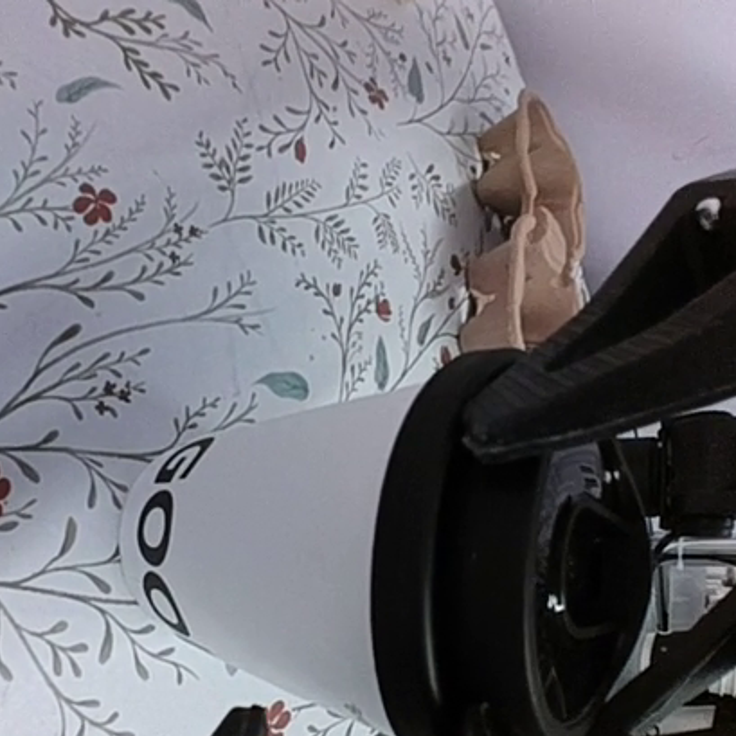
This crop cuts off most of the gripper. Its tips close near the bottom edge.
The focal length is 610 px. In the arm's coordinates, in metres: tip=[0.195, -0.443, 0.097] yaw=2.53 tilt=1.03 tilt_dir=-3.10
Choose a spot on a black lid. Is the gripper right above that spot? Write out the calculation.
Black lid: at (425, 576)
Where the gripper would land: (364, 733)
Gap right in the picture ~ -0.001 m
Gap up in the picture ~ 0.029 m
Picture right, in the arm's axes = (cos(yaw), sin(yaw)) = (cos(2.53), sin(2.53)) = (-0.819, 0.574)
Picture up, in the arm's axes = (-sin(yaw), cos(yaw)) = (-0.574, -0.819)
Move = gap right * picture right + gap up * picture up = -0.001 * (-0.819, 0.574) + 0.029 * (-0.574, -0.819) = (-0.016, -0.024) m
Target = tip + move = (0.195, -0.443) + (-0.016, -0.024) = (0.179, -0.467) m
Distance to move = sqrt((-0.016)**2 + (-0.024)**2) = 0.029 m
Lined up (within 0.02 m)? 0.029 >= 0.02, so no
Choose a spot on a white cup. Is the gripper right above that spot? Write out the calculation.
White cup: at (278, 540)
Where the gripper would land: (364, 733)
Gap right in the picture ~ 0.001 m
Gap up in the picture ~ 0.032 m
Picture right, in the arm's axes = (cos(yaw), sin(yaw)) = (cos(2.53), sin(2.53)) = (-0.819, 0.574)
Picture up, in the arm's axes = (-sin(yaw), cos(yaw)) = (-0.574, -0.819)
Move = gap right * picture right + gap up * picture up = 0.001 * (-0.819, 0.574) + 0.032 * (-0.574, -0.819) = (-0.019, -0.026) m
Target = tip + move = (0.195, -0.443) + (-0.019, -0.026) = (0.176, -0.469) m
Distance to move = sqrt((-0.019)**2 + (-0.026)**2) = 0.032 m
Lined up (within 0.02 m)? 0.032 >= 0.02, so no
